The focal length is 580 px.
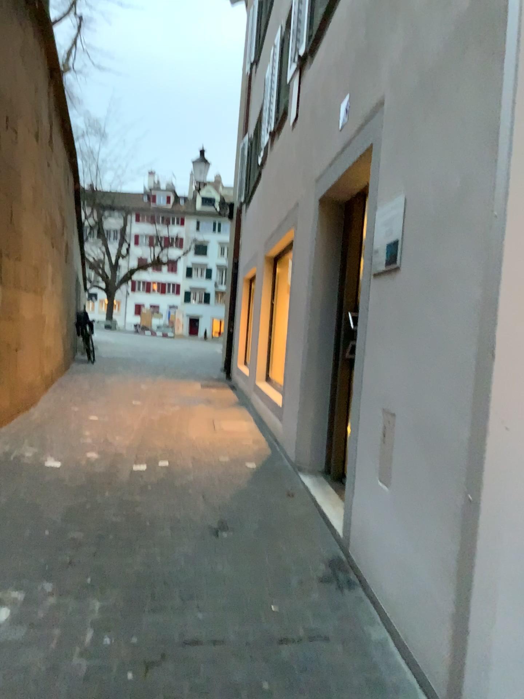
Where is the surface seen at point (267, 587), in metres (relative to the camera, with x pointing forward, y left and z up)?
(2.55, -0.03, -1.07)

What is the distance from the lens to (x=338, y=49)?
400cm

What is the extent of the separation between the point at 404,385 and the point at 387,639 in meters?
0.95

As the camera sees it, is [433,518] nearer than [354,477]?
Yes

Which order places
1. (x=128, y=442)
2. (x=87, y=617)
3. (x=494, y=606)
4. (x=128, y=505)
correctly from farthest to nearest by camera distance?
1. (x=128, y=442)
2. (x=128, y=505)
3. (x=87, y=617)
4. (x=494, y=606)

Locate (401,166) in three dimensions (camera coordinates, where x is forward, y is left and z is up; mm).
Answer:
(2510, -603, 754)

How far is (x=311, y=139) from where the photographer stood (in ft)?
15.2

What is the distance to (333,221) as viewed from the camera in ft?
14.5

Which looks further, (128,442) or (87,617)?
(128,442)

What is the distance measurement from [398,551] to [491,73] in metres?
1.67

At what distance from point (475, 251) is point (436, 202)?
0.40 metres

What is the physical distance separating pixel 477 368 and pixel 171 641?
4.75 ft

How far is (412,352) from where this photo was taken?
88.2 inches

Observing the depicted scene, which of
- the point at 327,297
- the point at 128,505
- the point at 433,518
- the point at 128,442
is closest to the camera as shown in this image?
the point at 433,518

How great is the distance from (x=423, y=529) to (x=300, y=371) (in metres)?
2.51

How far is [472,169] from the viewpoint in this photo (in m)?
1.83

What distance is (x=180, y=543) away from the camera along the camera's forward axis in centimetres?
296

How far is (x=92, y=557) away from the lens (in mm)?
2779

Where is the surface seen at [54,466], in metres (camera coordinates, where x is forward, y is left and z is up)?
(4.15, 1.47, -0.89)

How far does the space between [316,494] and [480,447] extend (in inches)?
86.2

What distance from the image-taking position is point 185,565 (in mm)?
2725

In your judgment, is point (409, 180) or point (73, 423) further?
point (73, 423)

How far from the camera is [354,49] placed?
345 centimetres
